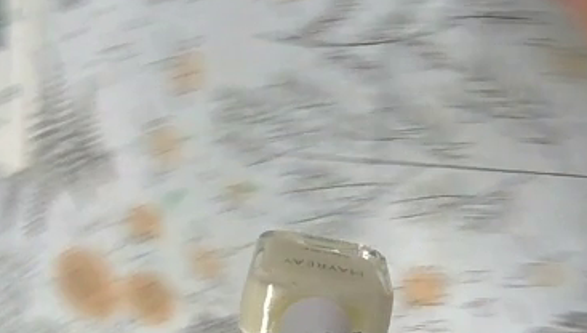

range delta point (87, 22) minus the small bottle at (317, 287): 6.7 in
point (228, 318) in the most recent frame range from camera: 12.8 in
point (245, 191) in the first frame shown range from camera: 12.0 in
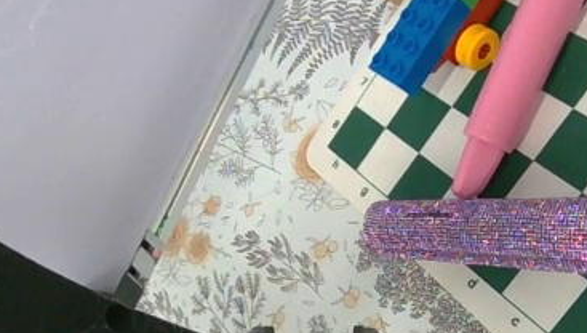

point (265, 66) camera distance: 24.1 in
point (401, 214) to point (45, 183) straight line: 14.5 in
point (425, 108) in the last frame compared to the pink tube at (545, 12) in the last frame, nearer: the pink tube at (545, 12) in the last frame
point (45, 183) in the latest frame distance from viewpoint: 25.4 in
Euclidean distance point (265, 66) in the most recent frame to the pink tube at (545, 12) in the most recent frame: 10.5 in
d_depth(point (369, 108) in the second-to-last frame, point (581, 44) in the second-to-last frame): 1.5 in
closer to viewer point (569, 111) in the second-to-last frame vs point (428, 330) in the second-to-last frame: point (569, 111) in the second-to-last frame
